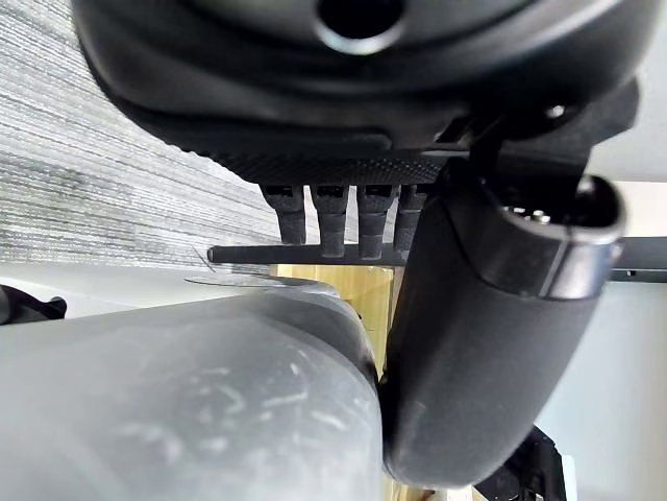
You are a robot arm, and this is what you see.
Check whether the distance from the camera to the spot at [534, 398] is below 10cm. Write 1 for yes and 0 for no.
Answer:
1
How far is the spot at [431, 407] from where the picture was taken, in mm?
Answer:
71mm
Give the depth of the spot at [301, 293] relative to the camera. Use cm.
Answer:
9.4cm
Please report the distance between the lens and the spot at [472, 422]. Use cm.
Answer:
7.1cm
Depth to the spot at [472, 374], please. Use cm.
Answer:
6.3cm
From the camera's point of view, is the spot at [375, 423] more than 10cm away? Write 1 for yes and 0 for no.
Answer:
0
